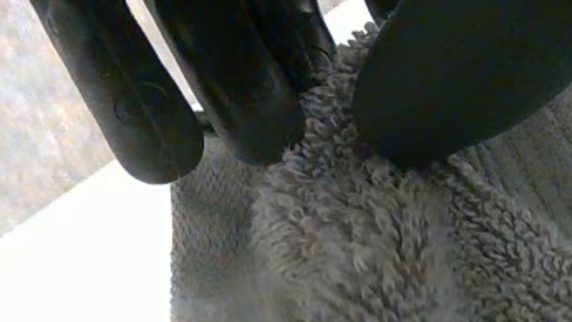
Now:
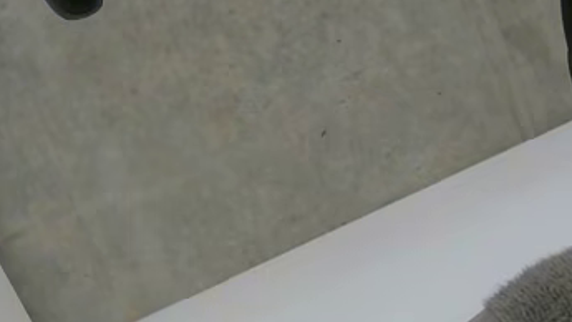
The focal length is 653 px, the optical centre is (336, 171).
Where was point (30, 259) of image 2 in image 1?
out of view
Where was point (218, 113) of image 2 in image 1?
out of view
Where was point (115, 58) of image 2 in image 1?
out of view
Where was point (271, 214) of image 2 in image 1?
[75, 132]
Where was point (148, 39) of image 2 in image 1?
out of view
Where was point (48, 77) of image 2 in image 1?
out of view
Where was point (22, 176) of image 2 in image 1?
out of view
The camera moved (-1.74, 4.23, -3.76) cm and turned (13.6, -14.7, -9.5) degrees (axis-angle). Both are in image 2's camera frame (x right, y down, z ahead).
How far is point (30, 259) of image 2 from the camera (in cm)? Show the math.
In image 1: out of view, so can't triangulate
Estimated depth: about 66.8 cm
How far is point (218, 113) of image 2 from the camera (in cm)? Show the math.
In image 1: out of view, so can't triangulate
Estimated depth: about 67.1 cm
